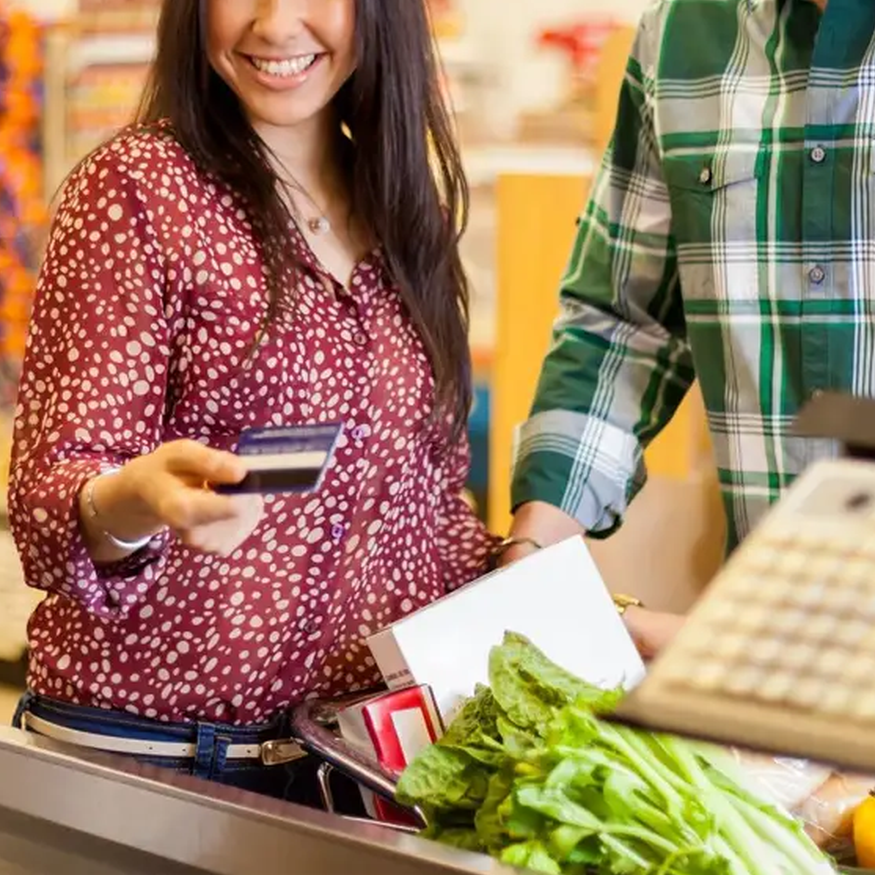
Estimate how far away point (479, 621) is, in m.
1.77
